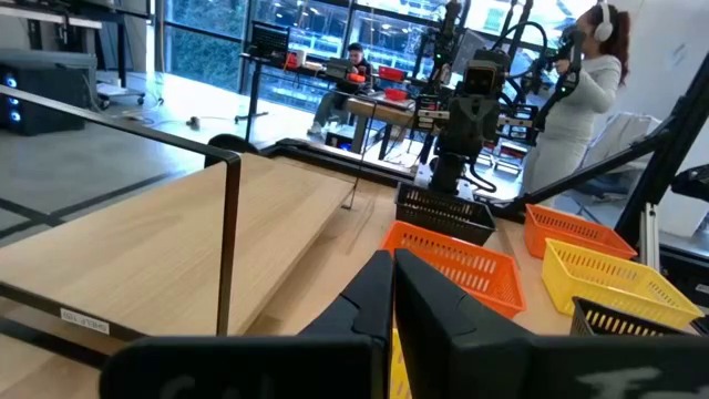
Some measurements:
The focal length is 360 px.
Prompt: To hold on to the black basket at pixel [599, 320] for as long as possible while panning, which way should the camera go, right or left?
Response: right

Prompt: The orange basket at pixel [481, 269] would fall on which page of a book spread, right or left, if the image is printed mirrored?
Response: left

